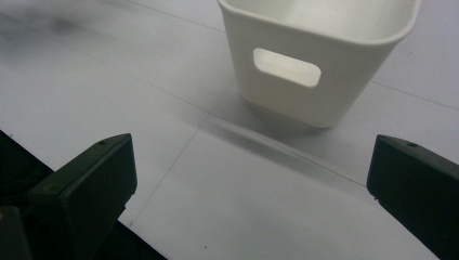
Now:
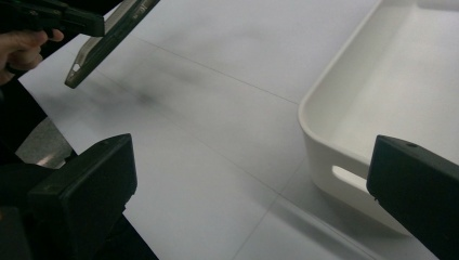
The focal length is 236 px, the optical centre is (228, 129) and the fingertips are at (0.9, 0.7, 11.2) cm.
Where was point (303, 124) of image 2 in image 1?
[221, 0]
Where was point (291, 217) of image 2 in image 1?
[222, 131]
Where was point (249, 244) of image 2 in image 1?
[180, 160]
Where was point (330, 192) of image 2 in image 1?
[257, 101]
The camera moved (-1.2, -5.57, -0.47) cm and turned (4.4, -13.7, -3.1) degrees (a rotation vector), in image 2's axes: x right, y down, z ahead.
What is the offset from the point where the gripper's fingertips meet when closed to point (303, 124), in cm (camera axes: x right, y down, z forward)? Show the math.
In image 1: (221, 0)
Lens distortion: small
Without the rotation = (221, 0) rotated by (-4.4, 13.7, 3.1) degrees = (284, 21)
Disparity in y = 21 − 124 = -103 px
Pixels from centre = 21 − 129 = -108 px
Depth = (focal length × move down − pixels from centre × move ahead) / disparity = (236 × (-5.57) − (-108) × (-0.47)) / (-103) = (-1314.52 − 50.76) / (-103) = -1365.28 / (-103) = 13.3 cm
Right of the camera = (x − centre x) × depth / focal length = (303 − 228) × 13.3 / 236 = 4.2 cm
Down from the camera = (y − centre y) × depth / focal length = (124 − 129) × 13.3 / 236 = -0.3 cm
From the fingertips = (right, down, depth) − fingertips = (4.2, -0.3, 13.3) − (0.9, 0.7, 11.2) = (3.3, -1.0, 2.1) cm
If I closed now, would that point be between the fingertips? no
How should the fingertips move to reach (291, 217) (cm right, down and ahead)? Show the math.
In image 1: (222, 131)
Lens distortion: small
Without the rotation = (222, 131) rotated by (-4.4, 13.7, 3.1) degrees = (279, 151)
Disparity in y = 151 − 217 = -66 px
Pixels from centre = 151 − 129 = 22 px
Depth = (focal length × move down − pixels from centre × move ahead) / disparity = (236 × (-5.57) − 22 × (-0.47)) / (-66) = (-1314.52 − (-10.34)) / (-66) = -1304.18 / (-66) = 19.8 cm
Right of the camera = (x − centre x) × depth / focal length = (291 − 228) × 19.8 / 236 = 5.3 cm
Down from the camera = (y − centre y) × depth / focal length = (217 − 129) × 19.8 / 236 = 7.4 cm
From the fingertips = (right, down, depth) − fingertips = (5.3, 7.4, 19.8) − (0.9, 0.7, 11.2) = (4.4, 6.7, 8.6) cm
If I closed now, would that point be between the fingertips? no
